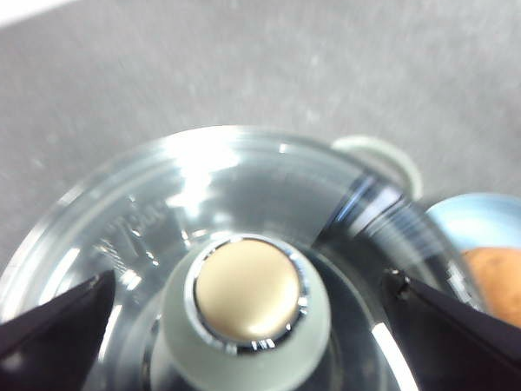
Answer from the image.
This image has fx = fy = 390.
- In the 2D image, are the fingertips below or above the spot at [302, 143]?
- Below.
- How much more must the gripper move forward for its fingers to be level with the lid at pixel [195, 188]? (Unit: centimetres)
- 12.6 cm.
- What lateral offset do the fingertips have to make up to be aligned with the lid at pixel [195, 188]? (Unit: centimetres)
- Left by 3.5 cm.
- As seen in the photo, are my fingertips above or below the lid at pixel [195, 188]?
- Below.
